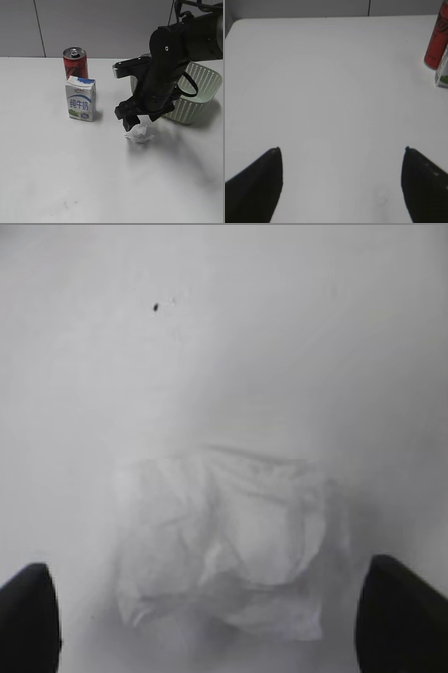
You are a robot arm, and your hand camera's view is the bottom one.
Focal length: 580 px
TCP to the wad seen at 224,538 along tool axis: 3.1cm
